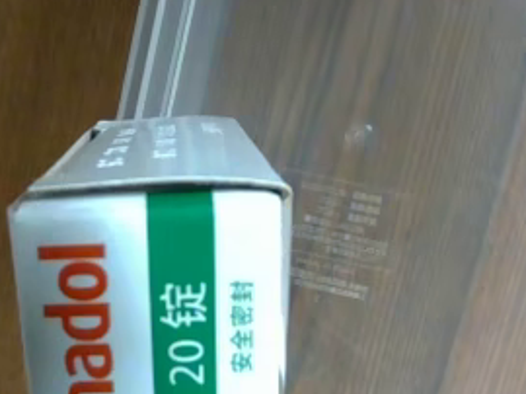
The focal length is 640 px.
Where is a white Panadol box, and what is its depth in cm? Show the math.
Position in the image: (149, 225)
Opposite edges: (26, 350), (283, 350)
Span in pixels = 283 − 26 = 257 px
Physical span ≈ 2.3 cm
Distance = focal length × physical span / span in pixels = 640 × 2.3 / 257 = 5.7 cm
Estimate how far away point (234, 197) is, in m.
0.06
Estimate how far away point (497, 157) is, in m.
0.23
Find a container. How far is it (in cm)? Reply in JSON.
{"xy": [499, 67], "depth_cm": 22.5}
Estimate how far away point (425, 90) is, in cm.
22.9
